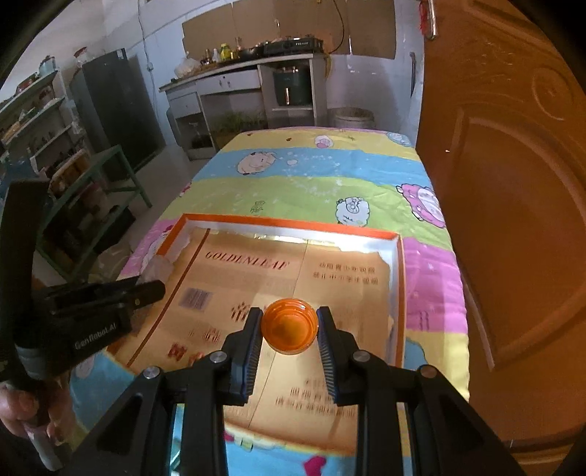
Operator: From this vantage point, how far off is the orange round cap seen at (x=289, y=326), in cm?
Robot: 11.8 cm, roughly.
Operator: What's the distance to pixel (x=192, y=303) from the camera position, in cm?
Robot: It's 24.5 cm away.
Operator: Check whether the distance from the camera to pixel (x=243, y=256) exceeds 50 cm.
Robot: nope
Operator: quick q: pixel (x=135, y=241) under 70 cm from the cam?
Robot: nope
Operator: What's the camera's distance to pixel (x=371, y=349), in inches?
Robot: 7.5 in or so.
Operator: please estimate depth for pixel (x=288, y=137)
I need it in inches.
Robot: 20.4 in, roughly.
